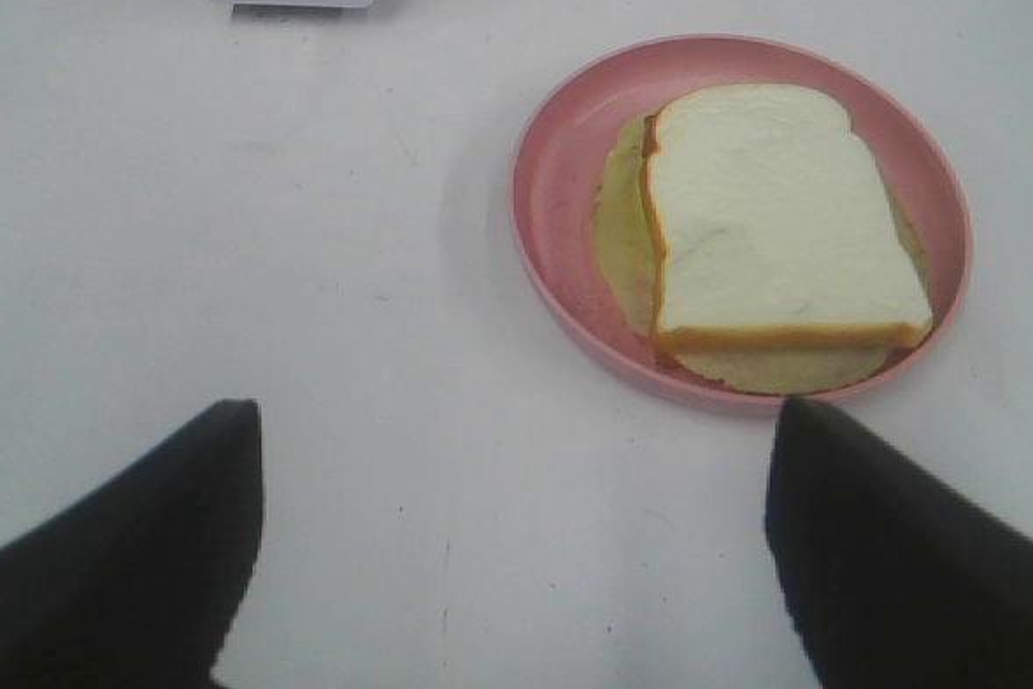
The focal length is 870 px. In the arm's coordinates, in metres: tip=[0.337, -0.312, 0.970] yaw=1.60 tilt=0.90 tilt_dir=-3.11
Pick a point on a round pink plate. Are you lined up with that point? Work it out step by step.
Round pink plate: at (563, 181)
Spot straight below the gripper: (510, 651)
Gap right in the picture: about 0.028 m
Gap up in the picture: about 0.208 m
Picture right, in the arm's axes = (cos(yaw), sin(yaw)) = (cos(1.60), sin(1.60)) = (-0.029, 1.000)
Picture up, in the arm's axes = (-sin(yaw), cos(yaw)) = (-1.000, -0.029)
Move = gap right * picture right + gap up * picture up = 0.028 * (-0.029, 1.000) + 0.208 * (-1.000, -0.029) = (-0.209, 0.022) m
Target = tip + move = (0.337, -0.312) + (-0.209, 0.022) = (0.128, -0.290) m
Length of the move = sqrt((-0.209)^2 + 0.022^2) = 0.210 m
Lined up (within 0.02 m)? 0.210 >= 0.02, so no
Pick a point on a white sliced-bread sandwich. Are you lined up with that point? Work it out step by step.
White sliced-bread sandwich: at (769, 218)
Spot straight below the gripper: (510, 651)
Gap right in the picture: about 0.110 m
Gap up in the picture: about 0.159 m
Picture right, in the arm's axes = (cos(yaw), sin(yaw)) = (cos(1.60), sin(1.60)) = (-0.029, 1.000)
Picture up, in the arm's axes = (-sin(yaw), cos(yaw)) = (-1.000, -0.029)
Move = gap right * picture right + gap up * picture up = 0.110 * (-0.029, 1.000) + 0.159 * (-1.000, -0.029) = (-0.162, 0.105) m
Target = tip + move = (0.337, -0.312) + (-0.162, 0.105) = (0.175, -0.207) m
Length of the move = sqrt((-0.162)^2 + 0.105^2) = 0.193 m
Lined up (within 0.02 m)? 0.193 >= 0.02, so no
